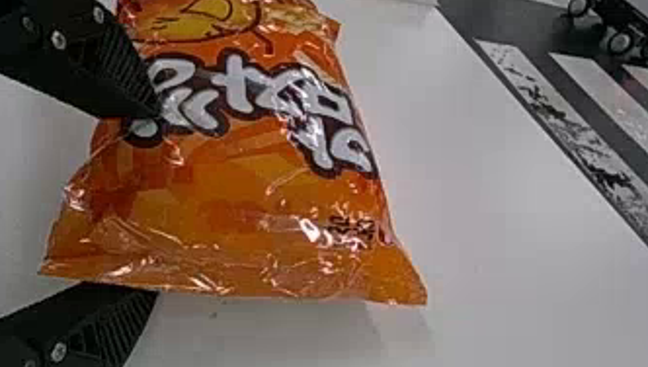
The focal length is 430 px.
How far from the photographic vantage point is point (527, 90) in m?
2.493

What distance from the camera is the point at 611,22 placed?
3.769 meters

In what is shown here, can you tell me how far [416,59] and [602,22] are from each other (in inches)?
184.04

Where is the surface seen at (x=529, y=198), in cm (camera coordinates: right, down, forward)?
(17.3, 1.3, 36.7)

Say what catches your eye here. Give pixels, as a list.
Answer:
- orange bag [243, 196]

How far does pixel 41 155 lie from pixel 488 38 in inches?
117.78

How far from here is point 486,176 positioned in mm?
364

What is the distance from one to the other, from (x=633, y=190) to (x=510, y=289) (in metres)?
2.380

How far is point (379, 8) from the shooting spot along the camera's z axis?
0.508m

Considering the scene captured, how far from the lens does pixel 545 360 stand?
260 millimetres

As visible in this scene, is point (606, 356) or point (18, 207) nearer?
point (18, 207)

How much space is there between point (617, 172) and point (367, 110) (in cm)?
238.8

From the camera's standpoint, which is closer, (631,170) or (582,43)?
(631,170)

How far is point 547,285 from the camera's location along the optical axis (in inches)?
12.00

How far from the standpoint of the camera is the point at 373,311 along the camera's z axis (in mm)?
235

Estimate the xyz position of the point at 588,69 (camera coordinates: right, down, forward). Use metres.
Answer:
(1.905, -0.824, 3.170)

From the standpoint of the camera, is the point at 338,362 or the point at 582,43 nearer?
the point at 338,362

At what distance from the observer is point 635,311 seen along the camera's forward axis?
323mm
